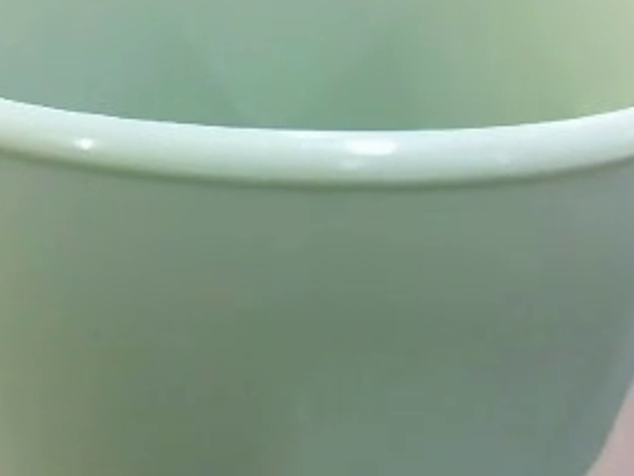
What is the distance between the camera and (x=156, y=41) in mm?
111

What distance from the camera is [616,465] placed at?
25.1 centimetres

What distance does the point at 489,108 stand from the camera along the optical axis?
0.108 meters

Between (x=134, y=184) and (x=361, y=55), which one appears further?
(x=361, y=55)

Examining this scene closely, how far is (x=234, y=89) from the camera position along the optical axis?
118 mm

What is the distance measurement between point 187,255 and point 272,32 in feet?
0.231

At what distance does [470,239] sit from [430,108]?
6.3 centimetres

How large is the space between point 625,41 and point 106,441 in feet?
0.216

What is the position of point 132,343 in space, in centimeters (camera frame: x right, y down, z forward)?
(-1.2, 0.7, 5.5)

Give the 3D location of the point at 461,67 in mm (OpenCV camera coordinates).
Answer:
(19, -22, 109)

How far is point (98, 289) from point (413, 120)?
70 millimetres

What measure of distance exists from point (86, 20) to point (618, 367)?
0.074m

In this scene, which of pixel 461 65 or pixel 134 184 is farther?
pixel 461 65

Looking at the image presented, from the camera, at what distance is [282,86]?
0.391 feet

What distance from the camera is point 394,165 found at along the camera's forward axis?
1.98 inches

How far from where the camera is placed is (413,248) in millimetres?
53

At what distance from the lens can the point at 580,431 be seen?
2.77 inches

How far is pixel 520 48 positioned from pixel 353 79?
0.98 inches

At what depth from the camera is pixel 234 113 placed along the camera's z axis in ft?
0.391

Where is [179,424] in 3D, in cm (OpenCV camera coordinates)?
(-0.9, 1.3, 5.8)

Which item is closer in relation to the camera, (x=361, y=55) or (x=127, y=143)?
(x=127, y=143)
